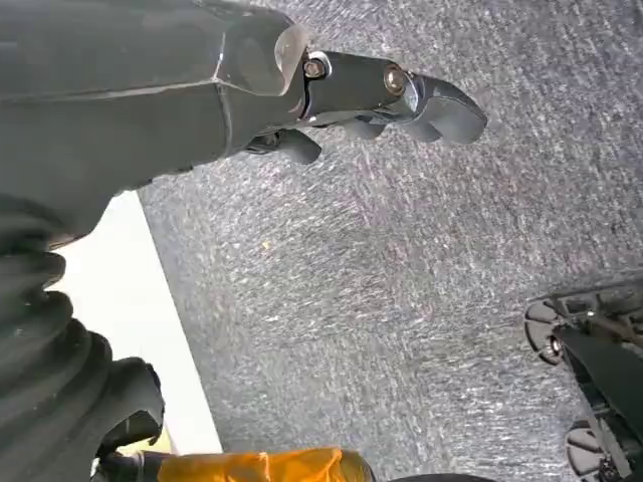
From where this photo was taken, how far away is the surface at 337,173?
738mm.
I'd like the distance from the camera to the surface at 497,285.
572mm.
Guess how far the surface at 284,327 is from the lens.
911mm.
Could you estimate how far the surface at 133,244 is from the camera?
1217mm.
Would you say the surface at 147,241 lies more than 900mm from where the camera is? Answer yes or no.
Yes.
